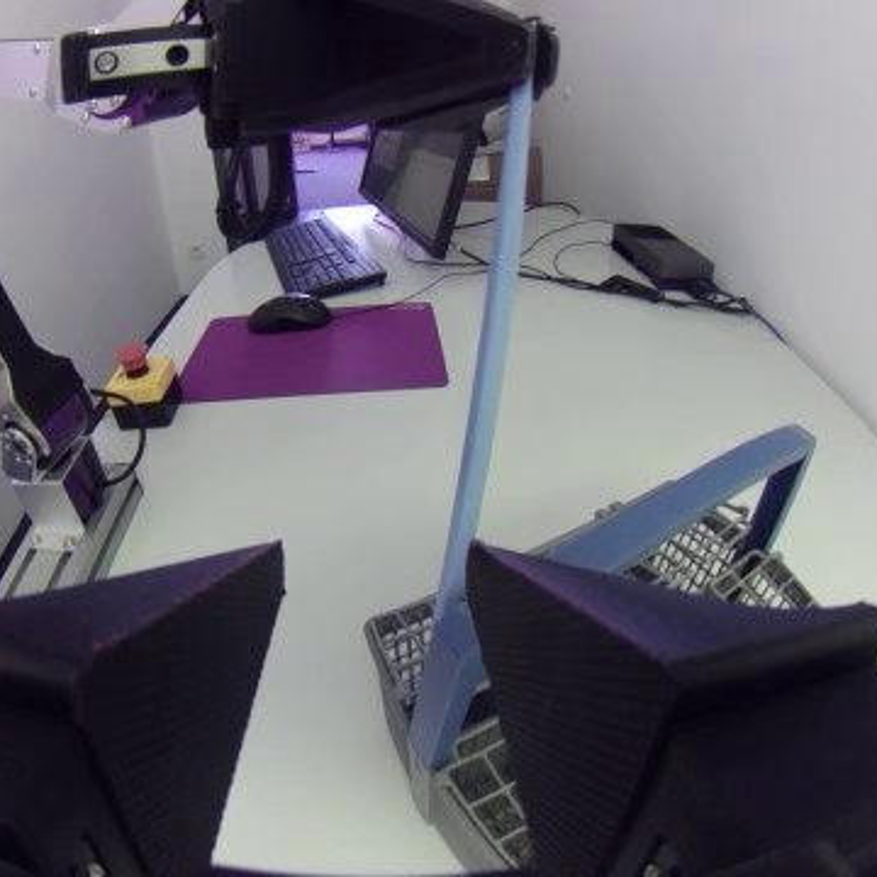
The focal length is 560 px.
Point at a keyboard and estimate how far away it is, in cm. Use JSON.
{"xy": [325, 266], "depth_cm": 96.8}
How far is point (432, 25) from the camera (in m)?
0.10
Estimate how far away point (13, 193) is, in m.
1.49
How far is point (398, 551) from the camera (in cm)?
44.4
